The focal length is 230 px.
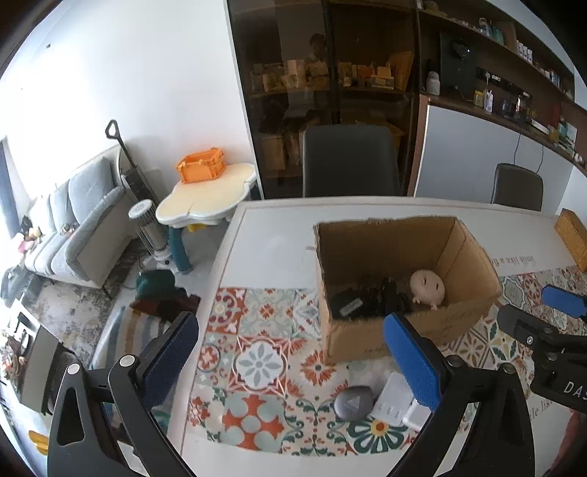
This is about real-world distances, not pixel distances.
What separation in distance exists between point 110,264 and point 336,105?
188.0 centimetres

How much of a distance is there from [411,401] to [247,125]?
117.6 cm

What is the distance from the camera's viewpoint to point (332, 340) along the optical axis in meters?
0.23

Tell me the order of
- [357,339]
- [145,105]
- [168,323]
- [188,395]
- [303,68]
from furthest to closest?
[145,105] → [303,68] → [168,323] → [188,395] → [357,339]

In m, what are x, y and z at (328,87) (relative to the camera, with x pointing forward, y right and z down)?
(0.843, 0.174, -0.754)

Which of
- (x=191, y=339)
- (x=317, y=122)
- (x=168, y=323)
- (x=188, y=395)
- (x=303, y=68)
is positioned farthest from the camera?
(x=317, y=122)

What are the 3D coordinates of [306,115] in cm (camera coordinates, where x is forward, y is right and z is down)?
(102.5, 7.8, -69.5)

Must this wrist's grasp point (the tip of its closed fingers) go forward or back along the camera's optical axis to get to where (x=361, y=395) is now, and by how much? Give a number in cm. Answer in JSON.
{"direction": "forward", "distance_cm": 11.3}

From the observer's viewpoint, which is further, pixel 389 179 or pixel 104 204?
pixel 104 204

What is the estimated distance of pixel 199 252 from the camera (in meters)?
1.57

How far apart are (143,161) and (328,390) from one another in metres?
1.97

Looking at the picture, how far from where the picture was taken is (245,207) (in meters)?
0.62

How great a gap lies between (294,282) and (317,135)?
612 millimetres

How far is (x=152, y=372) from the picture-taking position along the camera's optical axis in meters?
0.06

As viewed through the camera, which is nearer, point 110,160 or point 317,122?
point 317,122

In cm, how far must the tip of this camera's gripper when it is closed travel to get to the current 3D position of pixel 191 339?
6.0

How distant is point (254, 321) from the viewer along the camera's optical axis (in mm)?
374

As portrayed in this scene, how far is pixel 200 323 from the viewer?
378 millimetres

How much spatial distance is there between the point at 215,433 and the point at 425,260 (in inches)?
17.41

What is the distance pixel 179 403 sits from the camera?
0.27 metres

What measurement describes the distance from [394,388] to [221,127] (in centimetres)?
157.1

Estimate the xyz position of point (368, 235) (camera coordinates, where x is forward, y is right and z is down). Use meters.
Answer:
(0.309, 0.110, -0.020)

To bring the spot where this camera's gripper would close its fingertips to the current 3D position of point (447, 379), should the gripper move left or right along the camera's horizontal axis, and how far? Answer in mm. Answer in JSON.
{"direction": "right", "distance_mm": 55}

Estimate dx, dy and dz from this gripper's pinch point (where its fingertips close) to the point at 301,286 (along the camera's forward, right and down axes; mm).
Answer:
(286, 20, 34)

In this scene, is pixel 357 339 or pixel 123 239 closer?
pixel 357 339

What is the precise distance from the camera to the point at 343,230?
0.30 metres

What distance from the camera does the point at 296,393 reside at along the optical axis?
281 mm
